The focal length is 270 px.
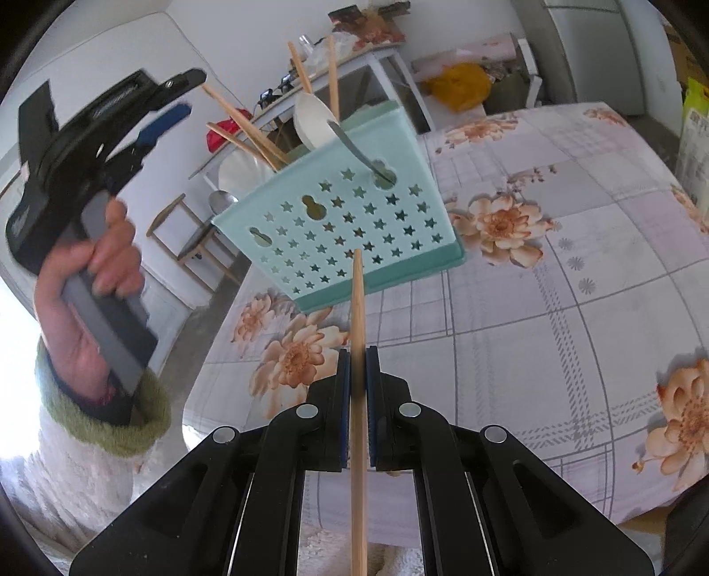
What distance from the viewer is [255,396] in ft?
0.79

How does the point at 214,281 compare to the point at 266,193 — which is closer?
the point at 266,193

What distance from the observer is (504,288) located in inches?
7.25

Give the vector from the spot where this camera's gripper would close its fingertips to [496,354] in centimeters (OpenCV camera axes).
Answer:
(8.5, 0.4, 2.9)

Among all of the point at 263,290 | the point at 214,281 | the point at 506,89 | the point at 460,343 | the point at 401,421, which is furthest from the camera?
the point at 214,281

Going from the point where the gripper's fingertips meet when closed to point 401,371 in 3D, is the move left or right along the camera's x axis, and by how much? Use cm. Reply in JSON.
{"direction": "right", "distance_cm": 2.7}

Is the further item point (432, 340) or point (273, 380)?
point (273, 380)

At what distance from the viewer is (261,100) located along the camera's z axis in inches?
48.07

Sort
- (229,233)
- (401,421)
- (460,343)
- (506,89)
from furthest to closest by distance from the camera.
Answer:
(506,89) > (229,233) > (460,343) > (401,421)

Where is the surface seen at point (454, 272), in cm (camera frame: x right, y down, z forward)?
(7.7, -1.5, 21.9)

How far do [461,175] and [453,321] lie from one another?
0.21 m

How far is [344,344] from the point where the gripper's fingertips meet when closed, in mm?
103

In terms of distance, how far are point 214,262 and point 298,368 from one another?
1.40 meters

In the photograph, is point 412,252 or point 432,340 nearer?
point 432,340

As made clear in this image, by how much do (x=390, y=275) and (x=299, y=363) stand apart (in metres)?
0.12

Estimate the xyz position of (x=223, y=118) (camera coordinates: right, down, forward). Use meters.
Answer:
(-1.186, -1.472, 1.770)

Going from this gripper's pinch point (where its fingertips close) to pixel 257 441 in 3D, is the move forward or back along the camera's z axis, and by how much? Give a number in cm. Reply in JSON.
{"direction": "back", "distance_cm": 6.2}

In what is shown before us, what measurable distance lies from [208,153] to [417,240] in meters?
2.18

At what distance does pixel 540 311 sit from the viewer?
157 millimetres

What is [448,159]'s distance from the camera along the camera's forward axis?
348 mm

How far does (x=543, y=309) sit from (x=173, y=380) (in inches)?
72.12

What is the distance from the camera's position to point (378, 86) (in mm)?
1439

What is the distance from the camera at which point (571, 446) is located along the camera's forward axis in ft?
0.31

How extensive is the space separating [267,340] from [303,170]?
0.636 feet

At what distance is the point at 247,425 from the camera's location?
0.718ft

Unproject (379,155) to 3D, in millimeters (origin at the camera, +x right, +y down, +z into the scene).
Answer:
(11, -86, 159)

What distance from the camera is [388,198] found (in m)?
0.18
